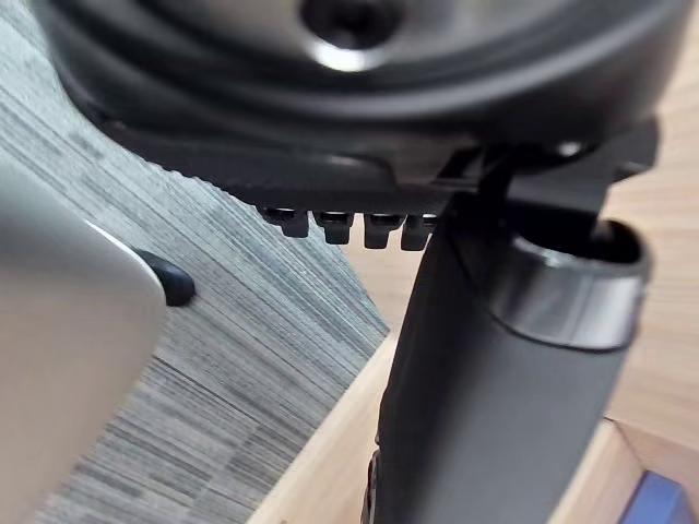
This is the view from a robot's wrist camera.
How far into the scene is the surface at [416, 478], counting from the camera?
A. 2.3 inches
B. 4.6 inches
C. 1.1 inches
A
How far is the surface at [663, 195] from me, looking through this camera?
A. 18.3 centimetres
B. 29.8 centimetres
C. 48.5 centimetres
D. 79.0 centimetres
A
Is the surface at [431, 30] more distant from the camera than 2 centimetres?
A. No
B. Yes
B
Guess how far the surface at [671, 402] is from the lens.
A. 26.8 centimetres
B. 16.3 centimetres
A
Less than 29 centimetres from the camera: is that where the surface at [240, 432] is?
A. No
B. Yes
A
